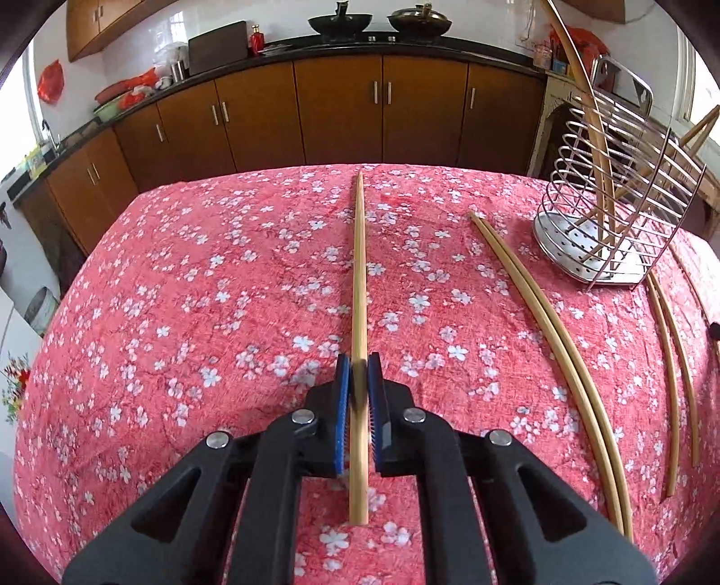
Give the depth of the red floral tablecloth located at (203, 293) relative to the camera.
A. 16.4cm
B. 29.3cm
C. 9.2cm
D. 5.2cm
Answer:
A
For this image, determine the depth of the long bamboo chopstick located at (359, 270).
A. 29.0cm
B. 16.5cm
Answer:
B
Which object, the spot at (567, 130) or the spot at (283, 406), has more distance to the camera?
A. the spot at (283, 406)
B. the spot at (567, 130)
Answer:
B
nearer the camera? the spot at (272, 194) or the spot at (325, 497)
A. the spot at (325, 497)
B. the spot at (272, 194)
Answer:
A
Looking at this photo, what's the depth of the spot at (514, 167)?
A. 358.0cm
B. 614.4cm
C. 208.6cm
D. 121.5cm
Answer:
D
Give an estimate of the distance between the red floral tablecloth located at (203, 293) and the long bamboo chopstick located at (359, 270).
A. 5.3cm
B. 10.5cm
Answer:
B
I want the depth gap: how far behind the spot at (398, 245) is the spot at (247, 110)?
A. 41.2cm
B. 20.8cm
C. 10.5cm
D. 81.7cm
Answer:
D
